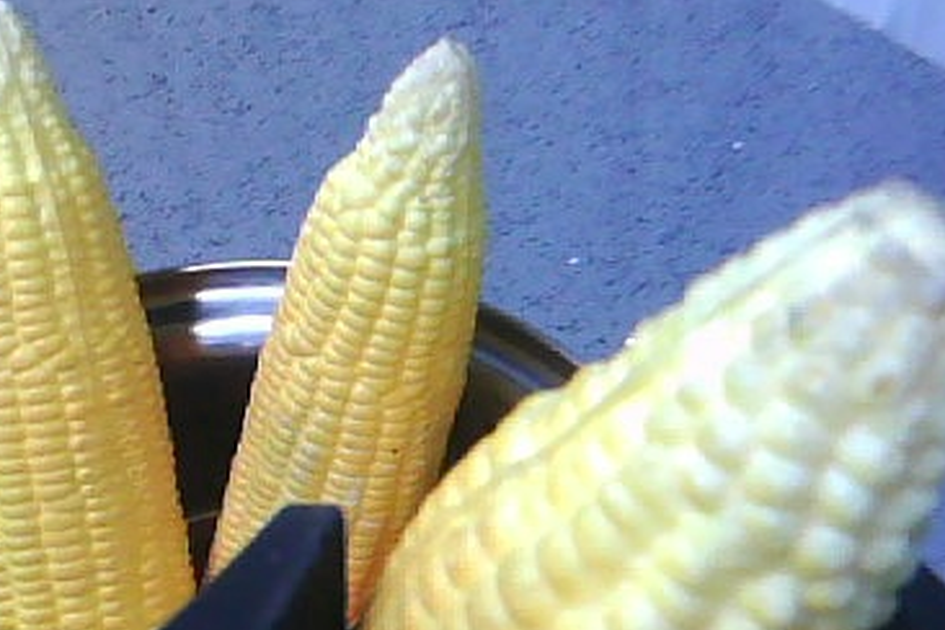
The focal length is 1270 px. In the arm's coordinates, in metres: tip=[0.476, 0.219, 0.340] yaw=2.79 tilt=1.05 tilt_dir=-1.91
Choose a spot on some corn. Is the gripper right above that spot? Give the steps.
Corn: pixel (55, 442)
Going straight down, the gripper lands at: (593, 602)
Error right in the picture ≈ -0.118 m
Error up in the picture ≈ 0.096 m
Picture right, in the arm's axes = (cos(yaw), sin(yaw)) = (cos(2.79), sin(2.79)) = (-0.939, 0.344)
Picture up, in the arm's axes = (-sin(yaw), cos(yaw)) = (-0.344, -0.939)
Move = error right × picture right + error up × picture up = -0.118 × (-0.939, 0.344) + 0.096 × (-0.344, -0.939) = (0.078, -0.131) m
Goal = tip + move = (0.476, 0.219) + (0.078, -0.131) = (0.554, 0.088) m
Length of the move = √(0.078² + (-0.131)²) = 0.152 m
Lined up (within 0.02 m)? 0.152 ≥ 0.02, so no
